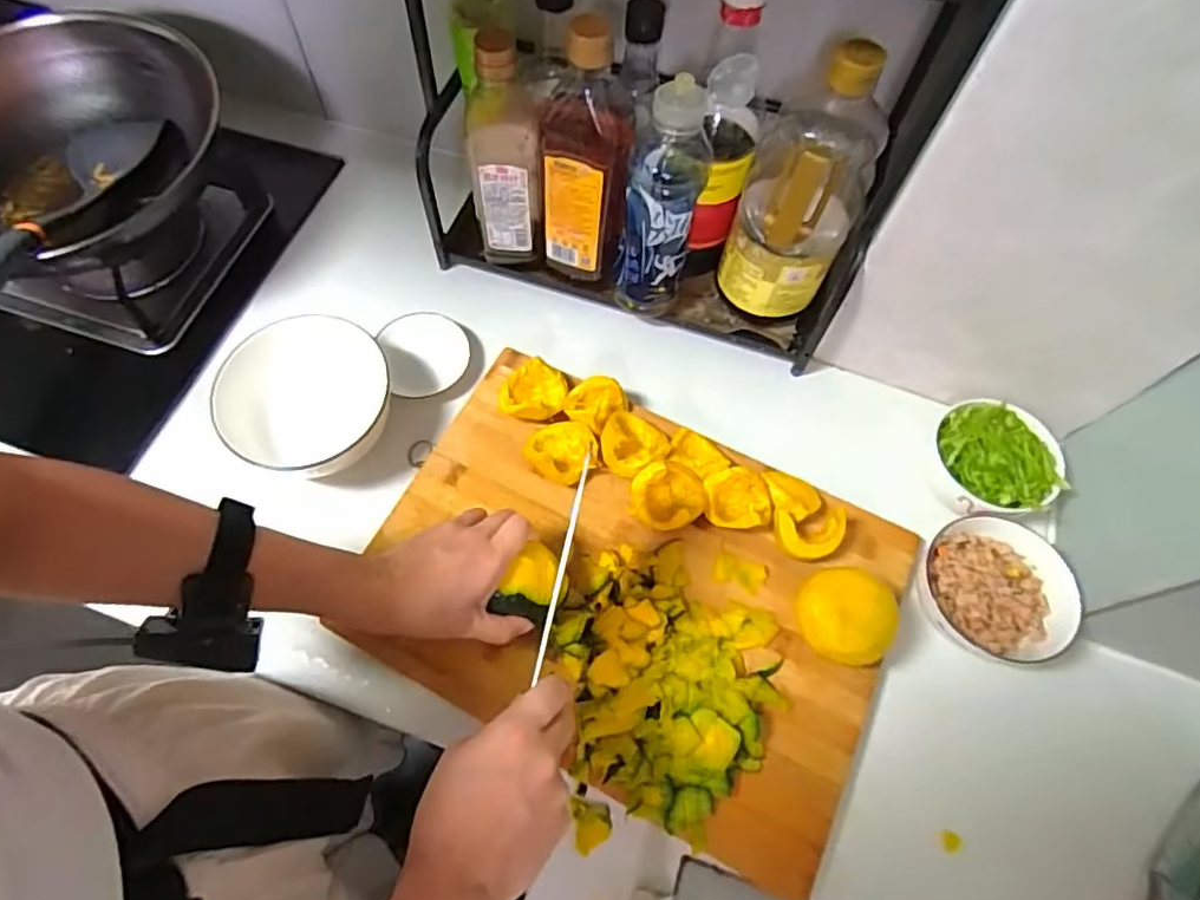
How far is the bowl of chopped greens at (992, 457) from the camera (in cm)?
59.5
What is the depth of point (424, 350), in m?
0.656
